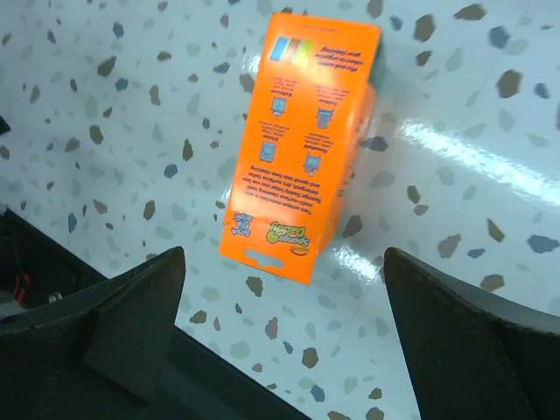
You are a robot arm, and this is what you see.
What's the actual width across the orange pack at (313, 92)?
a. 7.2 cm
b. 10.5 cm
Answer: a. 7.2 cm
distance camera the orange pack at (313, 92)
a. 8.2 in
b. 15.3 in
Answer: a. 8.2 in
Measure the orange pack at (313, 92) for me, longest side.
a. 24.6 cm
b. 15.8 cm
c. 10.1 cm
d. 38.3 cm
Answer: b. 15.8 cm
